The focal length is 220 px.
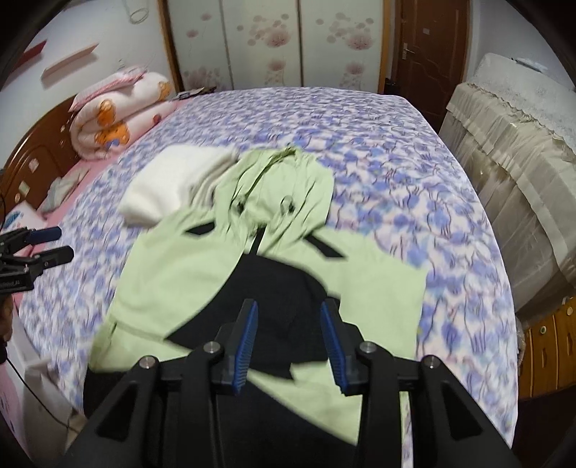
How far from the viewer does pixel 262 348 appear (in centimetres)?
29.3

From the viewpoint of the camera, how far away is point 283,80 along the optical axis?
1.614 m

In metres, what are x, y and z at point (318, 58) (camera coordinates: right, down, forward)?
(0.256, -1.636, 1.373)

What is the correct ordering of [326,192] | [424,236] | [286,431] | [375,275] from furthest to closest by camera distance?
[326,192]
[424,236]
[375,275]
[286,431]

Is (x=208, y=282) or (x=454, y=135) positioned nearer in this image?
(x=208, y=282)

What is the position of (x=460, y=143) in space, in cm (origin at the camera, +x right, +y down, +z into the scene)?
(113.9, -69.4, 100.7)

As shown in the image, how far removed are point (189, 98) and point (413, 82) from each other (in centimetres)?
228.7

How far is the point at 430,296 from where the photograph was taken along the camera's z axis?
1.030ft

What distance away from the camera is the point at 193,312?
329mm

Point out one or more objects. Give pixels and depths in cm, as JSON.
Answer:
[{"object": "folded white garment", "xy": [162, 187], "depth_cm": 45.5}, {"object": "green-and-black jacket", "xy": [187, 274], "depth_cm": 36.7}, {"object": "bed", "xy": [396, 151], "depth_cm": 58.0}]

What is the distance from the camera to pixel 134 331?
0.992ft

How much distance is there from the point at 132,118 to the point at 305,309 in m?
1.341

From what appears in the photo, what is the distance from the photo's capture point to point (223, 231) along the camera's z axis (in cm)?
41.5

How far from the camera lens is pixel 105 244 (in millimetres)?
446

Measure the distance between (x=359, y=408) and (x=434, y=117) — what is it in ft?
9.669

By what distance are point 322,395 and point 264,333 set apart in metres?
0.124

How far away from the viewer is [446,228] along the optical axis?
394mm

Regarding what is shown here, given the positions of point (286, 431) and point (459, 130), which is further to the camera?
point (459, 130)
